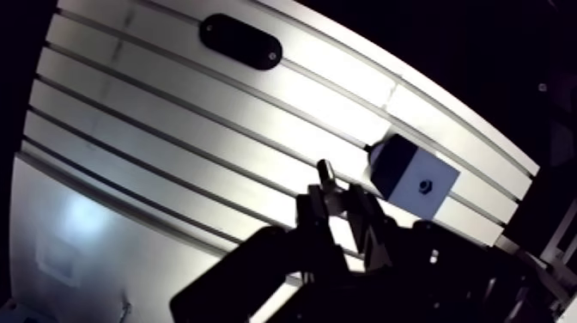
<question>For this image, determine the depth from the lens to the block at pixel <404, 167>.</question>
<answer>Estimated at 0.365 metres.</answer>
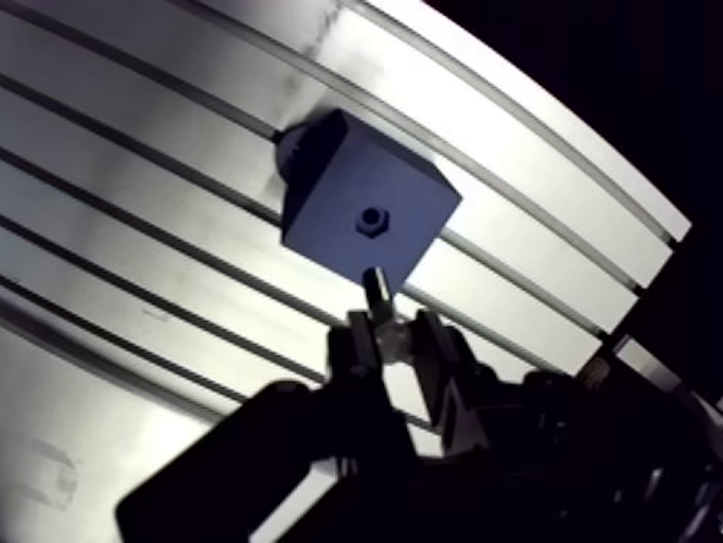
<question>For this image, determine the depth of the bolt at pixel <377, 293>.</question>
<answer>Estimated at 0.202 metres.</answer>
